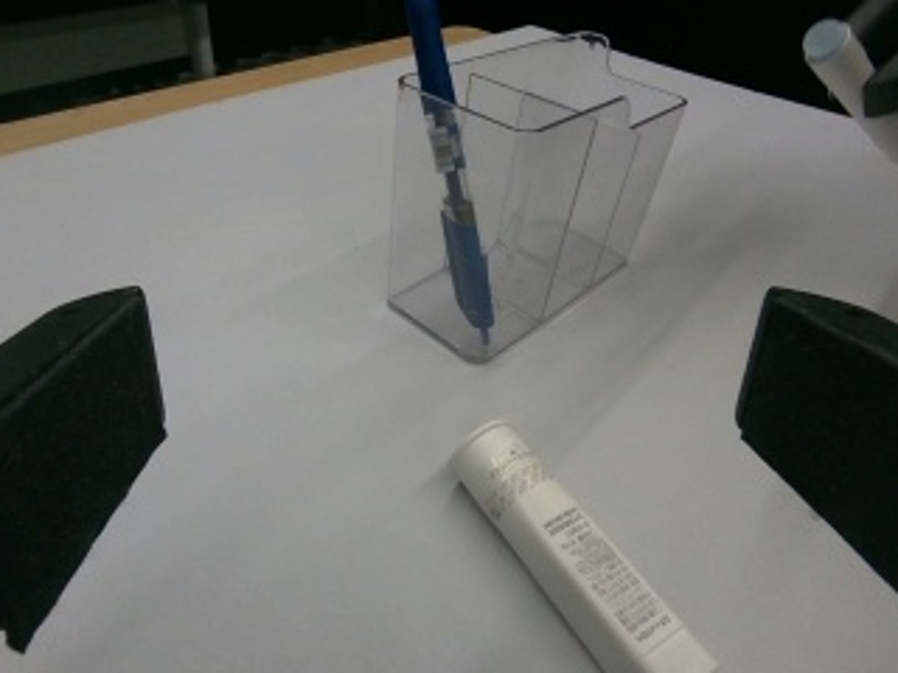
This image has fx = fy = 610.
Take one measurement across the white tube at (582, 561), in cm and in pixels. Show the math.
Actual size: about 2.3 cm
Endpoints: (548, 592), (607, 540)
Size in pixels = sqrt((607 - 548)^2 + (592 - 540)^2) = 79 px
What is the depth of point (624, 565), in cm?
17.1
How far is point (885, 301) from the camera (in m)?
0.315
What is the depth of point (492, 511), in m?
0.189
